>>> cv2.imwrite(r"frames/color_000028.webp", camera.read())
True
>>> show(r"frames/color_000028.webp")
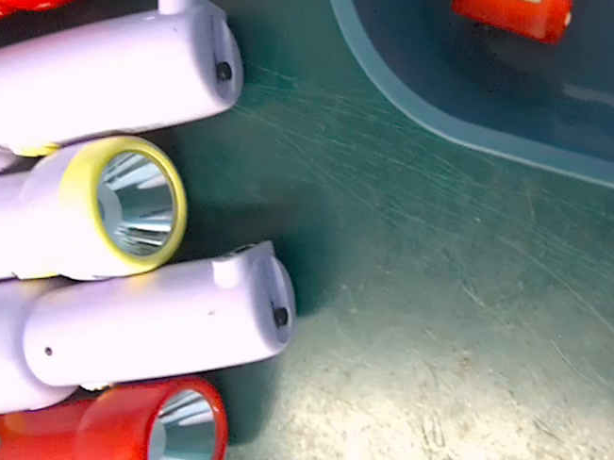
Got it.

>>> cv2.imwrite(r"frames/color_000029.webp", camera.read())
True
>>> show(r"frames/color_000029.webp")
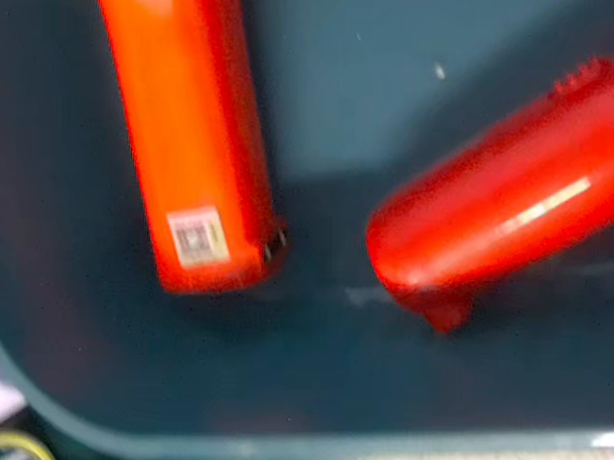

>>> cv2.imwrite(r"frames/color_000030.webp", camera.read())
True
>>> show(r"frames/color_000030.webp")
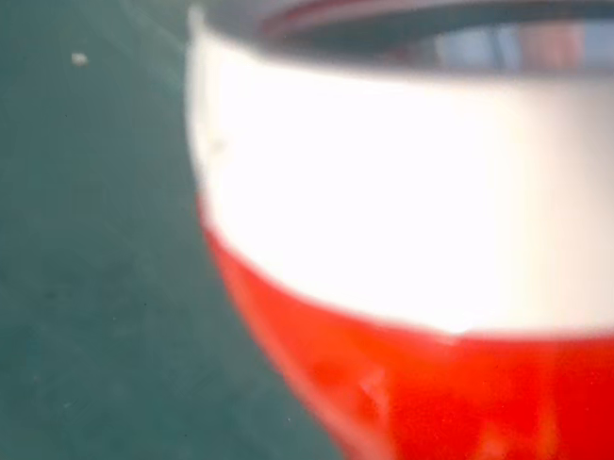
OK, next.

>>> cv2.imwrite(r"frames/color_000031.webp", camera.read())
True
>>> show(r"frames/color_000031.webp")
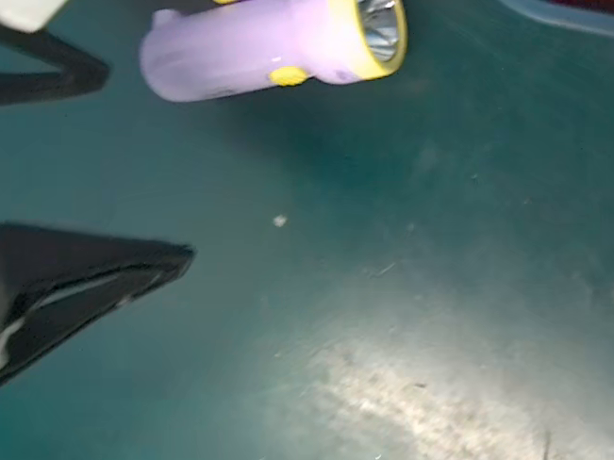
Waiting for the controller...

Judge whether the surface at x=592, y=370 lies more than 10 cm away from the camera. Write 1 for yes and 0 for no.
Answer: 1
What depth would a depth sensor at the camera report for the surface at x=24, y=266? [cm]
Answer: 23
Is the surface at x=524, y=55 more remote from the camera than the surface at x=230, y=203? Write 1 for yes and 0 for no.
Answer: 0
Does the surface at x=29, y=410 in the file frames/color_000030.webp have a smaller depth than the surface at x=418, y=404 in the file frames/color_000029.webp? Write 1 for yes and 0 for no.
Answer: 0
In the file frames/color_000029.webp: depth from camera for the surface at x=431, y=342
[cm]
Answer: 18
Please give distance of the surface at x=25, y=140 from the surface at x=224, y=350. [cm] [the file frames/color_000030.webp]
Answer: 5
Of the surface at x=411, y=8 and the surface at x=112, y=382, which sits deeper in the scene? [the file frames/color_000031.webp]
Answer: surface at x=112, y=382
